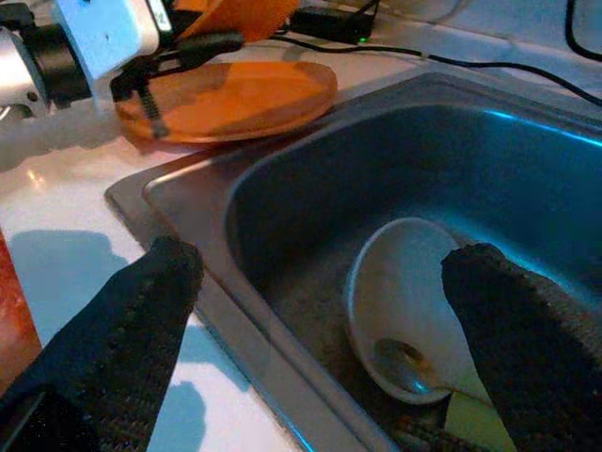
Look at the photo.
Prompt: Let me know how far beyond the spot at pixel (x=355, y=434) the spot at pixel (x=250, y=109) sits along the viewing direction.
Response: about 8.7 in

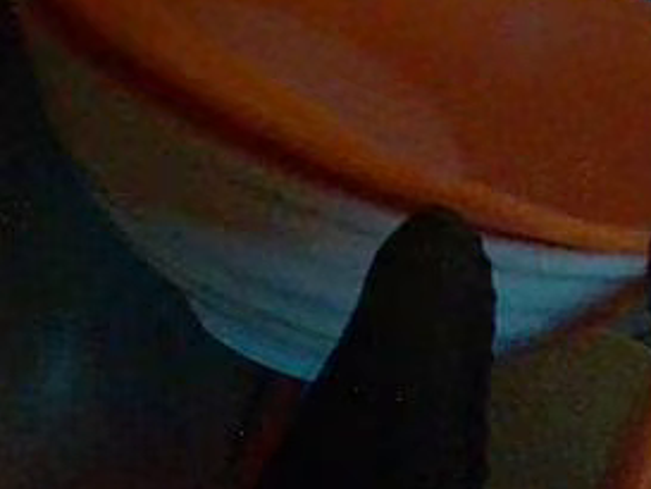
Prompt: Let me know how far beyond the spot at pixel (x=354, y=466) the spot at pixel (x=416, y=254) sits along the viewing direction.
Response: about 1.1 in

